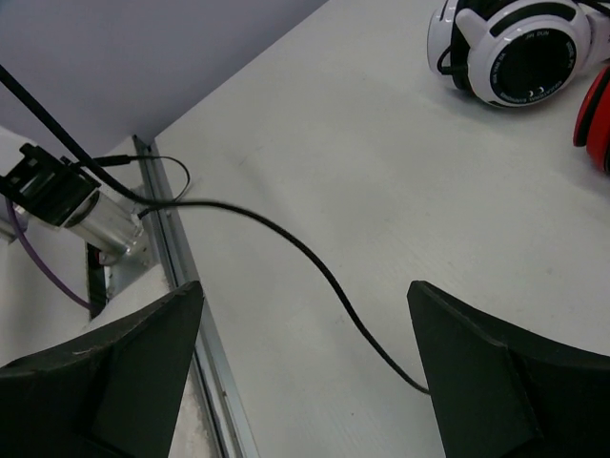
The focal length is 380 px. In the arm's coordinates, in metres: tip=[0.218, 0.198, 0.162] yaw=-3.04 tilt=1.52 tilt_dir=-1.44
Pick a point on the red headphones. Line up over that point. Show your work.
Red headphones: at (592, 133)
Spot straight below the gripper: (410, 397)
Error right in the image ≈ 0.170 m
Error up in the image ≈ 0.141 m
Image right, in the arm's axes = (cos(yaw), sin(yaw)) = (cos(-3.04), sin(-3.04)) = (-0.995, -0.101)
Image up, in the arm's axes = (-sin(yaw), cos(yaw)) = (0.101, -0.995)
Move = error right × image right + error up × image up = 0.170 × (-0.995, -0.101) + 0.141 × (0.101, -0.995) = (-0.155, -0.157) m
Goal = tip + move = (0.218, 0.198) + (-0.155, -0.157) = (0.063, 0.041) m
Distance to move = √((-0.155)² + (-0.157)²) = 0.221 m
Already lined up (within 0.02 m)? 0.221 ≥ 0.02, so no
